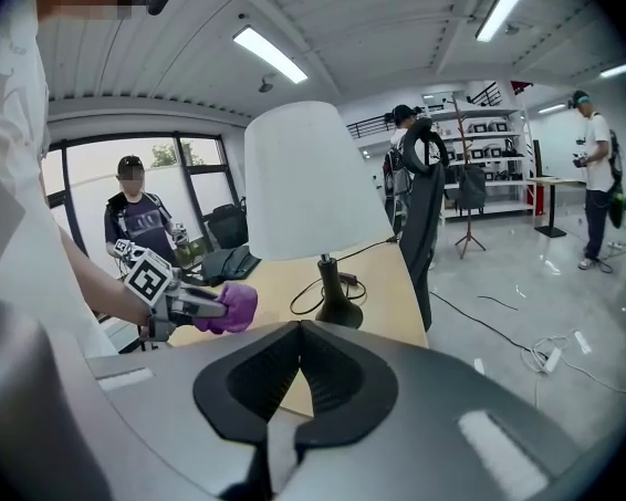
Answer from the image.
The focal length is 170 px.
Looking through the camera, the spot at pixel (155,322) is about 0.21 metres away.
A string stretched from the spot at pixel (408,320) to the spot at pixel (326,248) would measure 0.25 metres.
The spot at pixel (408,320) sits 0.28 metres from the camera.
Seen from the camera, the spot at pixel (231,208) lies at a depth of 2.04 metres.
